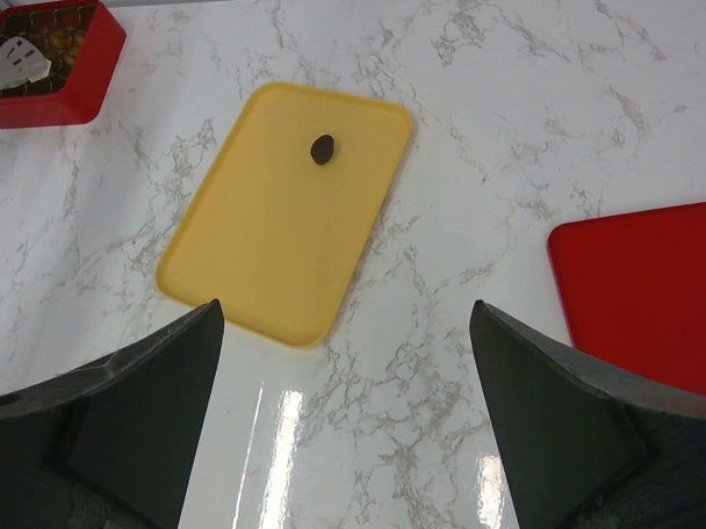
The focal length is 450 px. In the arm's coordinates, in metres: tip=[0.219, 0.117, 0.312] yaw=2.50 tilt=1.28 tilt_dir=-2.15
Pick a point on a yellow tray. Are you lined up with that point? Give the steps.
Yellow tray: pixel (273, 232)
Going straight down, the gripper lands at: (414, 399)
Gap right in the image ~ -0.147 m
Gap up in the image ~ 0.185 m
Image right, in the arm's axes = (cos(yaw), sin(yaw)) = (cos(2.50), sin(2.50)) = (-0.801, 0.598)
Image up, in the arm's axes = (-sin(yaw), cos(yaw)) = (-0.598, -0.801)
Move = gap right * image right + gap up * image up = -0.147 * (-0.801, 0.598) + 0.185 * (-0.598, -0.801) = (0.007, -0.236) m
Target = tip + move = (0.219, 0.117) + (0.007, -0.236) = (0.226, -0.119) m
Length of the move = sqrt(0.007**2 + (-0.236)**2) = 0.236 m
Lined up (within 0.02 m)? 0.236 >= 0.02, so no
